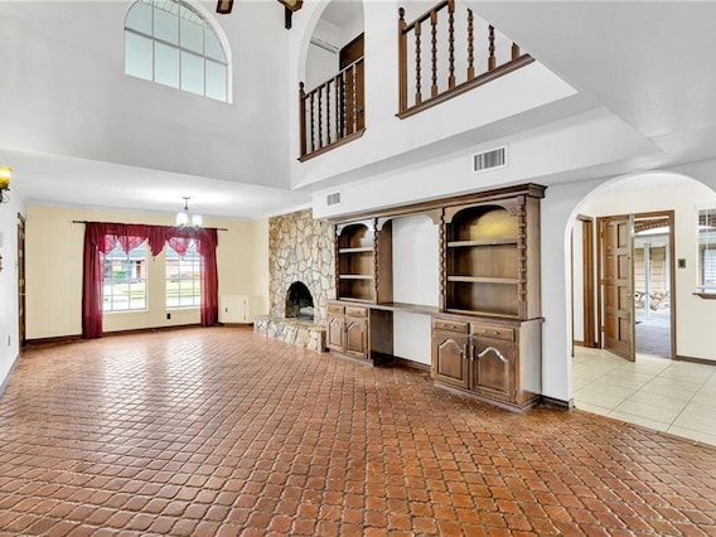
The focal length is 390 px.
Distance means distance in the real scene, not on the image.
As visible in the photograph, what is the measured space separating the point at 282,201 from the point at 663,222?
20.9 ft

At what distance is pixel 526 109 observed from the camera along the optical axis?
3086mm

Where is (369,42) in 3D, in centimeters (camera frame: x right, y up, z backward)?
(14, 265, -461)

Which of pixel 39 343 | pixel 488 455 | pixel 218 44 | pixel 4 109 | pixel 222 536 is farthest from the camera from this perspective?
pixel 39 343

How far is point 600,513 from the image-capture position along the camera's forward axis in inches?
90.1

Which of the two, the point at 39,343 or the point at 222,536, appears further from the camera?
the point at 39,343

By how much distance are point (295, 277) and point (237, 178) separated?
2.89 meters

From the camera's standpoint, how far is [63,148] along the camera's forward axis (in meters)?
4.18

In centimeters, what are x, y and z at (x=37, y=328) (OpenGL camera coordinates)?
(-592, -110, -716)

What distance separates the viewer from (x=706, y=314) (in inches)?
214

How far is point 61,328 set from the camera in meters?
7.43

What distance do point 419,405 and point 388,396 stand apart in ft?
1.30

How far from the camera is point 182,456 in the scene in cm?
297

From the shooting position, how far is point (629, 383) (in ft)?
15.4

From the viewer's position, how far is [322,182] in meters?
5.60

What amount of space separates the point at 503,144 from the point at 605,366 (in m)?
3.70

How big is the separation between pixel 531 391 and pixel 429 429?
1280 millimetres

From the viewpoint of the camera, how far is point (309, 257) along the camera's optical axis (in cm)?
741

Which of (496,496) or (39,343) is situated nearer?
(496,496)

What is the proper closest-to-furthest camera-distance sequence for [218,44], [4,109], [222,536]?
[222,536], [4,109], [218,44]

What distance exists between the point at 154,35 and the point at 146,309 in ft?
18.2

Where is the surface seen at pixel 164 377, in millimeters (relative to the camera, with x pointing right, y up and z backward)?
(-2501, -1408, -5042)

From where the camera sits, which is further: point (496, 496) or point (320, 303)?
point (320, 303)
